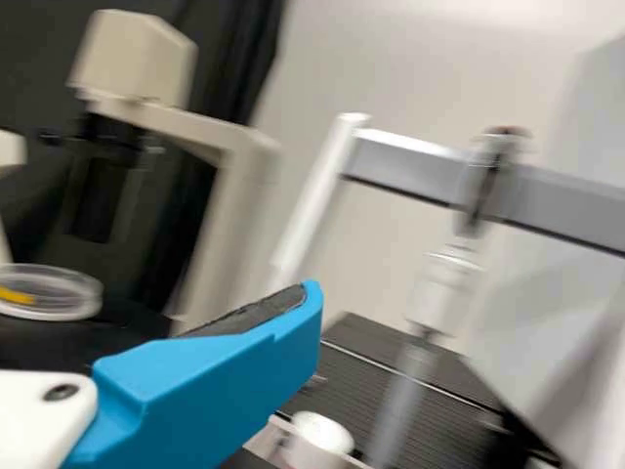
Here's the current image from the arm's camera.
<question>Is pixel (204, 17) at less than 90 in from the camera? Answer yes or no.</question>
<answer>Yes</answer>
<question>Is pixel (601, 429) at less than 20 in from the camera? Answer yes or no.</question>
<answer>Yes</answer>
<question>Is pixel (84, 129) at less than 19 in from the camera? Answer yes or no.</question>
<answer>Yes</answer>
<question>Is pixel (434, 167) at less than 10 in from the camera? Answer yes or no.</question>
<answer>No</answer>
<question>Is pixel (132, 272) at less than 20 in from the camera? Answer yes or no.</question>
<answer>No</answer>
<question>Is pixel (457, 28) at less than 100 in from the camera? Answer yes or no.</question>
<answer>Yes</answer>
